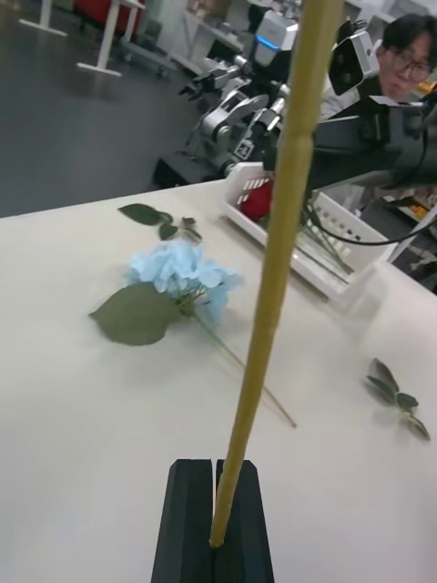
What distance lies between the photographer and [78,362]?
384 mm

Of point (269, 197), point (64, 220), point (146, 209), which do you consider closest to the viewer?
point (64, 220)

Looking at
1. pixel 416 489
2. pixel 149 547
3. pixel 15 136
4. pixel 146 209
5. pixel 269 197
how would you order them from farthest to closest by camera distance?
pixel 15 136
pixel 269 197
pixel 146 209
pixel 416 489
pixel 149 547

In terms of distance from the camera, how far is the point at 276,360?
0.526 m

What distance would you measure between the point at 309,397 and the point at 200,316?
19.1cm

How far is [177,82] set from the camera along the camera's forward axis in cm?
520.1

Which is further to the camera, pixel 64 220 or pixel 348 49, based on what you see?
pixel 64 220

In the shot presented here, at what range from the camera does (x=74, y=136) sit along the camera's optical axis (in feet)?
8.419

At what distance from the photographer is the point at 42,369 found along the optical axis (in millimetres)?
360

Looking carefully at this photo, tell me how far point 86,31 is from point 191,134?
2.781 metres

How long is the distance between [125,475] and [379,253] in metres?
0.736

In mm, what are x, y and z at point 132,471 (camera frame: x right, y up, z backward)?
(-77, -165, -326)

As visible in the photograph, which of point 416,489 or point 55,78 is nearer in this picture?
point 416,489

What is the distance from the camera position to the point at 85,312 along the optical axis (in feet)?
1.435

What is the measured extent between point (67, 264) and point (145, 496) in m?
0.311

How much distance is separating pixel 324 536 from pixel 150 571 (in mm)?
184

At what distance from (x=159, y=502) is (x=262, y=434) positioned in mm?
147

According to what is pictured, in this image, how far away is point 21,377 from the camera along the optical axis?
1.130ft

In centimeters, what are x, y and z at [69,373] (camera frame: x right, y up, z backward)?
(-15.3, -8.5, -37.0)

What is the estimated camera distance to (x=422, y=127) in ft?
1.040

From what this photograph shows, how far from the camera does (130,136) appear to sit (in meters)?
3.014

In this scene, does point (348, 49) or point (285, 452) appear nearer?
point (348, 49)

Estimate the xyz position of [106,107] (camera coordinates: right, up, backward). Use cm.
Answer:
(-101.8, 172.1, -329.6)
